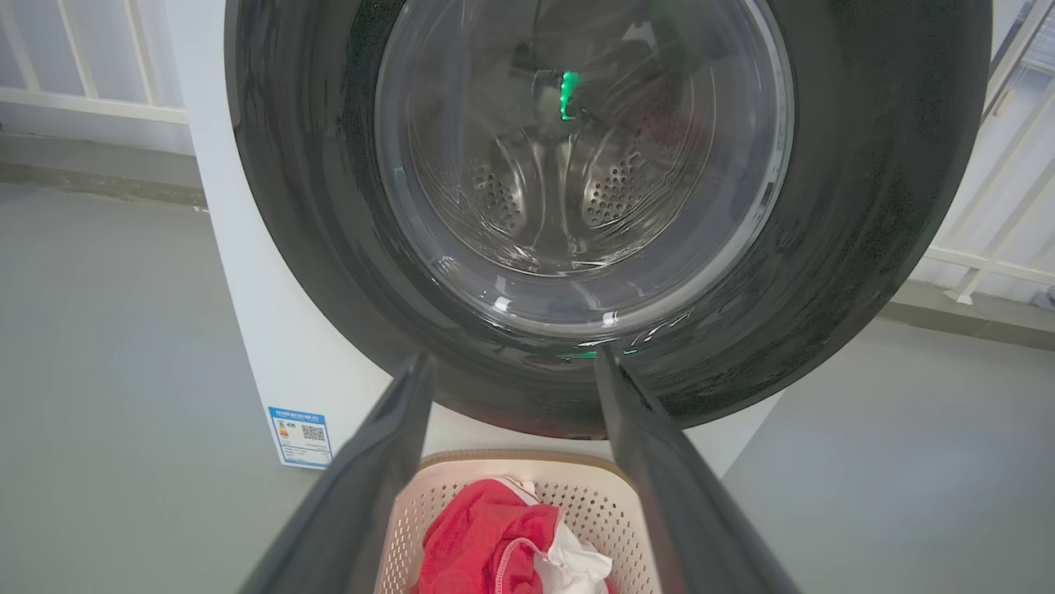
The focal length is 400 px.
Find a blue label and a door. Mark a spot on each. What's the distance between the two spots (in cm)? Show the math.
Blue label: pixel (300, 436), depth ~ 46.0 cm
Door: pixel (865, 205), depth ~ 26.9 cm
Offset in the image plane ~ 54.3 cm
Depth offset = 46.0 - 26.9 = 19.1 cm
Straight-line distance = sqrt(offset in the image plane**2 + depth offset**2) = sqrt(54.3**2 + 19.1**2) = 57.6 cm
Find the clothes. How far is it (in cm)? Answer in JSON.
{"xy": [479, 536], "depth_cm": 34.6}
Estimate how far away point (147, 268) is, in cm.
72.9
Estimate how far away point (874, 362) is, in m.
0.975
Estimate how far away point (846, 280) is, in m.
0.290
